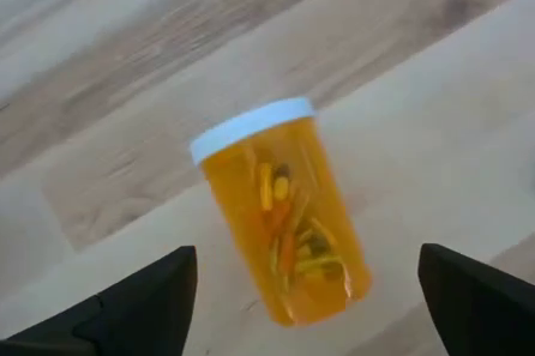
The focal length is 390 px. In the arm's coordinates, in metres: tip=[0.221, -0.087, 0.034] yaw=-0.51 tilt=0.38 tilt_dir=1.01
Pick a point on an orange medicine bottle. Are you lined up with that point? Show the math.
Orange medicine bottle: pixel (281, 221)
Spot straight below the gripper: (301, 253)
Offset right in the picture ≈ -0.006 m
Offset up in the picture ≈ 0.011 m
Picture right, in the arm's axes = (cos(yaw), sin(yaw)) = (cos(-0.51), sin(-0.51)) = (0.873, -0.488)
Picture up, in the arm's axes = (-sin(yaw), cos(yaw)) = (0.488, 0.873)
Move = offset right · picture right + offset up · picture up = -0.006 · (0.873, -0.488) + 0.011 · (0.488, 0.873) = (0.000, 0.013) m
Goal = tip + move = (0.221, -0.087) + (0.000, 0.013) = (0.221, -0.074) m
Length of the move = √(0.000² + 0.013²) = 0.013 m
Lined up (within 0.02 m)? 0.013 < 0.02, so yes
